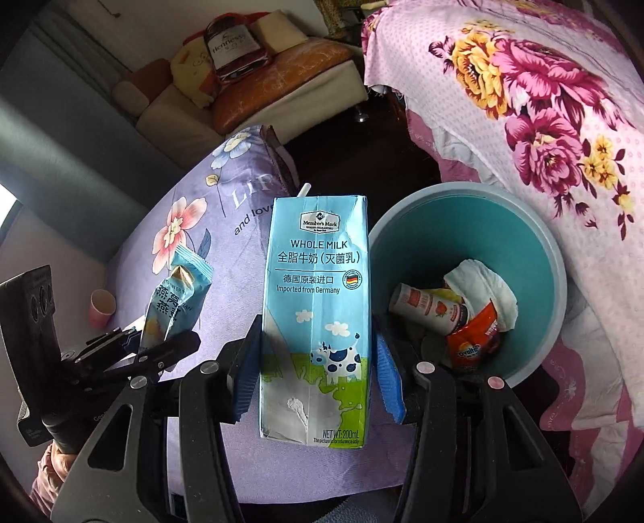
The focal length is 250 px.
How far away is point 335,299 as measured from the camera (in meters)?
0.105

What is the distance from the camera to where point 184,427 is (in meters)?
0.047

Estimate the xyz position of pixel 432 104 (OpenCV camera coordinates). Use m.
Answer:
(0.206, -0.278, 0.349)

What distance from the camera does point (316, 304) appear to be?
105 mm

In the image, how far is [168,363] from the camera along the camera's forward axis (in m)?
0.138

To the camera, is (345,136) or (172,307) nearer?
(172,307)

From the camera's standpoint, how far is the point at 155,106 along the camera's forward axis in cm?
66.8

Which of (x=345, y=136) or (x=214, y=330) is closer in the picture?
(x=214, y=330)

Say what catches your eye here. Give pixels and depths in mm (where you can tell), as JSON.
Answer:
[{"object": "teal trash bin", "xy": [539, 257]}, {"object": "orange packet", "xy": [479, 342], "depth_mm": 250}, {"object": "blue milk carton", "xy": [316, 314], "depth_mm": 104}, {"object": "pink paper cup", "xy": [100, 305]}, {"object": "small bottle", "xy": [426, 307], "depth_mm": 297}, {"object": "sofa", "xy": [257, 96], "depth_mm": 787}]

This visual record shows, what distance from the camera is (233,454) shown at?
175 millimetres

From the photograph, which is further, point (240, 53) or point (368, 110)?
point (368, 110)

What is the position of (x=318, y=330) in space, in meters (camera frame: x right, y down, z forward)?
(0.000, 0.030, 0.102)

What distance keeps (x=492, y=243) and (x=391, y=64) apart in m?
0.415

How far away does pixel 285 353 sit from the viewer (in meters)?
0.100

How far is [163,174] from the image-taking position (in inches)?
31.13

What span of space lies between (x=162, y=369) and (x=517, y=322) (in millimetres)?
398

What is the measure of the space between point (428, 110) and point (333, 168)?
2.205ft

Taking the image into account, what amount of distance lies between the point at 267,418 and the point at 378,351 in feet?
0.191
